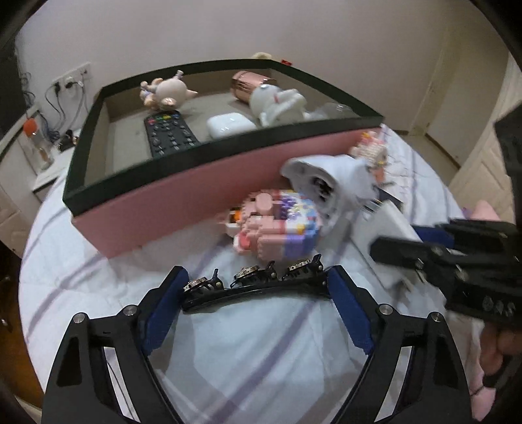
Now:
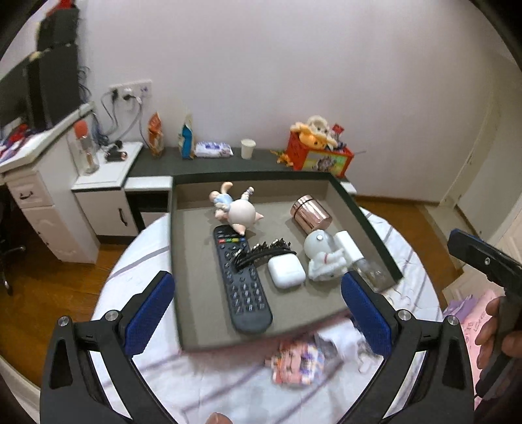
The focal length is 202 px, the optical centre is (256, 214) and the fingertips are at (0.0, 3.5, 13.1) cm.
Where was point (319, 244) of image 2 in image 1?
[266, 92]
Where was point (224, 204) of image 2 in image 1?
[150, 86]
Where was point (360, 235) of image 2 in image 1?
[315, 95]
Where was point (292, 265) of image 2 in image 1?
[236, 118]
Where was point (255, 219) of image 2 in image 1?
[186, 93]
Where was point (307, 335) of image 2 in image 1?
[274, 176]
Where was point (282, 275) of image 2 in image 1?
[223, 126]
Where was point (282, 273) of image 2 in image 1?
[222, 125]
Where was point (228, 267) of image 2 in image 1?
[156, 135]
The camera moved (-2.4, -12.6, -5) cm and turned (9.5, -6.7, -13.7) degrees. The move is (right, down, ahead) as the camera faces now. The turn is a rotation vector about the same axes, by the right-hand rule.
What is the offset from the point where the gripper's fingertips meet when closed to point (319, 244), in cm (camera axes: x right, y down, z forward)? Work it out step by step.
Same point in image 1: (266, 92)
Lens distortion: too large to triangulate
Estimated depth ≈ 24.7 cm
Right of the camera ≈ 8.1 cm
Down from the camera ≈ 3.9 cm
Offset = (right, down, depth) − fingertips = (8.1, 3.9, 24.7) − (0.0, 3.5, 13.1) = (8.1, 0.4, 11.6) cm
Would closing now pinch that exact spot? no
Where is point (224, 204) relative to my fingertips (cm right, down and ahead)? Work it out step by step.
Same point in image 1: (150, 86)
Lens distortion: too large to triangulate
Estimated depth ≈ 26.0 cm
Right of the camera = (x − centre x) × depth ÷ focal length = (224 − 256) × 26.0 ÷ 202 = -4.1 cm
Down from the camera = (y − centre y) × depth ÷ focal length = (204 − 214) × 26.0 ÷ 202 = -1.3 cm
Offset = (right, down, depth) − fingertips = (-4.1, -1.3, 26.0) − (0.0, 3.5, 13.1) = (-4.1, -4.8, 12.9) cm
Would closing now pinch that exact spot? no
